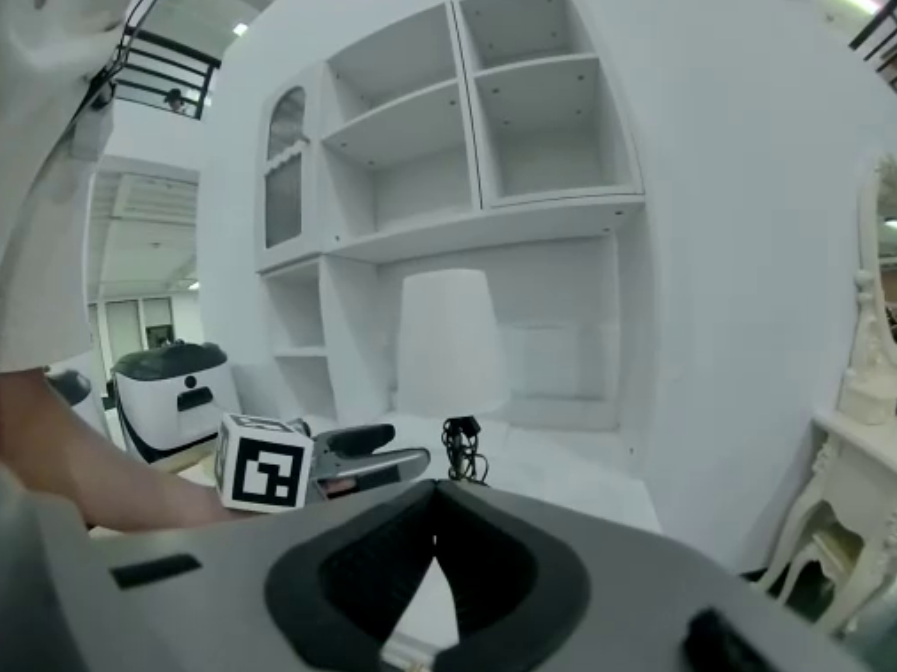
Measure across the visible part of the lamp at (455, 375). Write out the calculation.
Actual size ≈ 13.6 cm
Edge pixels: (399, 375), (506, 375)
Size in the image = 506 - 399 = 107 px
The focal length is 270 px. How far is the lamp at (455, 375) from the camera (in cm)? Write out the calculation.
Depth = focal length * actual size / size in the image = 270 * 13.6 / 107 = 34.3 cm
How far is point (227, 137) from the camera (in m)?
1.218
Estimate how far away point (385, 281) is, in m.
0.853
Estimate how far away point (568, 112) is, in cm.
50.2
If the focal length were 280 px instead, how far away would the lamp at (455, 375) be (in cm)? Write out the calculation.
Depth = focal length * actual size / size in the image = 280 * 13.6 / 107 = 35.6 cm
